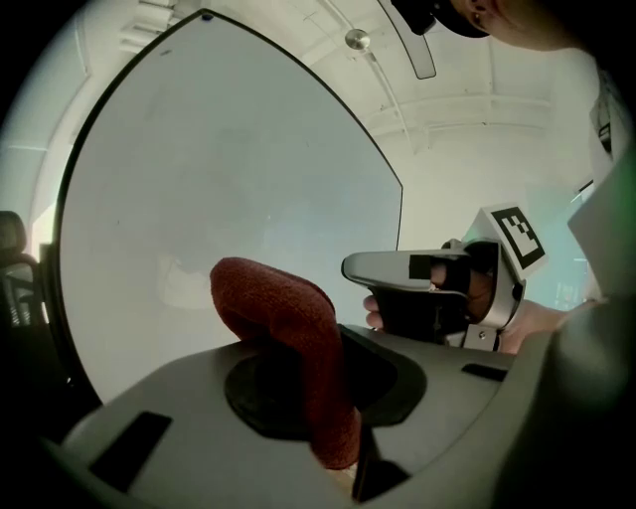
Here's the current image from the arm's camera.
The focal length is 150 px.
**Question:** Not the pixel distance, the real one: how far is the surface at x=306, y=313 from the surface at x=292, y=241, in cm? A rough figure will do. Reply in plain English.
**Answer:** distance from the surface at x=306, y=313 to the surface at x=292, y=241 is roughly 26 cm

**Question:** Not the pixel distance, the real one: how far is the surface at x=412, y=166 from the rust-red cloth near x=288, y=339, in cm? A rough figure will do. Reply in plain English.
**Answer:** distance from the surface at x=412, y=166 to the rust-red cloth near x=288, y=339 is roughly 260 cm

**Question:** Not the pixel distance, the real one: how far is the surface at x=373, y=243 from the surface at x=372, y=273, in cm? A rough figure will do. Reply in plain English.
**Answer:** distance from the surface at x=373, y=243 to the surface at x=372, y=273 is roughly 52 cm

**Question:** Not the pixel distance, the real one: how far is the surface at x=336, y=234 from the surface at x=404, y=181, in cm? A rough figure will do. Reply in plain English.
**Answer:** distance from the surface at x=336, y=234 to the surface at x=404, y=181 is roughly 210 cm

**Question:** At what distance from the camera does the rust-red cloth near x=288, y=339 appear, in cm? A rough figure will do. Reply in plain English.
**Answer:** The z-distance from the camera to the rust-red cloth near x=288, y=339 is 7 cm.

